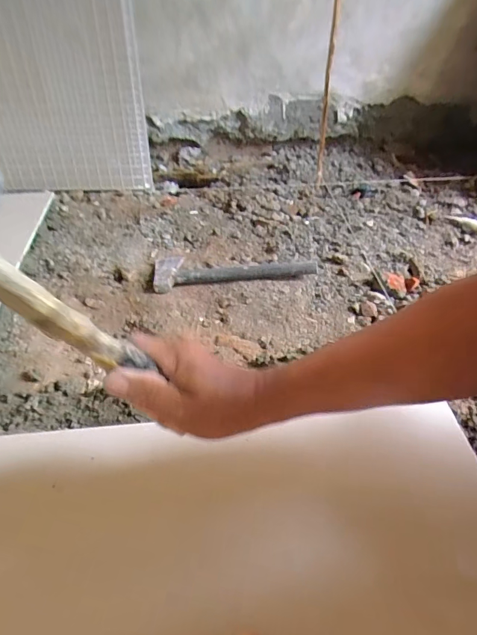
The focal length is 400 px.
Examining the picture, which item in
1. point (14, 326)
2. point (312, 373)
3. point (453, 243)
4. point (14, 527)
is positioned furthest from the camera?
point (453, 243)

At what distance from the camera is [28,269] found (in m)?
0.704

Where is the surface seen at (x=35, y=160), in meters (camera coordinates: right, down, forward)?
(-0.454, -0.352, 0.888)

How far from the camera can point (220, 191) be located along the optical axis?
92.3cm

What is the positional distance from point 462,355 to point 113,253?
63.5 centimetres

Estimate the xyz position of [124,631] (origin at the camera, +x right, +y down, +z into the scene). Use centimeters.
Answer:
(-9.9, 27.3, 34.4)

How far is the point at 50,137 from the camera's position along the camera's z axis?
2.827 ft

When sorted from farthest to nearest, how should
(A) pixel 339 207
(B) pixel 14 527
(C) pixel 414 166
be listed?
(C) pixel 414 166, (A) pixel 339 207, (B) pixel 14 527

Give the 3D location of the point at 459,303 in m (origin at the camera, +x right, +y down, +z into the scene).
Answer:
(0.159, -0.010, 0.286)

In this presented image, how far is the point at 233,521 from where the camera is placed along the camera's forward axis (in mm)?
412

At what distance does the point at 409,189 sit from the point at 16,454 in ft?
2.967

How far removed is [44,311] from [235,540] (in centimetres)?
31.3

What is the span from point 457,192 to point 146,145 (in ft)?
2.351

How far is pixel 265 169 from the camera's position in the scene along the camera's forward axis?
984 mm

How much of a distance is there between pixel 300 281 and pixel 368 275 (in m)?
0.125

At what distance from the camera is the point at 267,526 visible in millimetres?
412

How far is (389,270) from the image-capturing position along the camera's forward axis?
69.4cm

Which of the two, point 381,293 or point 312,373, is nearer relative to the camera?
point 312,373

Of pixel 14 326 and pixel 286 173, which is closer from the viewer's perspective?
pixel 14 326

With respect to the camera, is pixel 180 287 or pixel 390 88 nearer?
pixel 180 287

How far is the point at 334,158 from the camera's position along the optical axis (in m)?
1.012

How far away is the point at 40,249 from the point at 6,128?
1.038 ft

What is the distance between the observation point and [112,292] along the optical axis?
67.9 cm
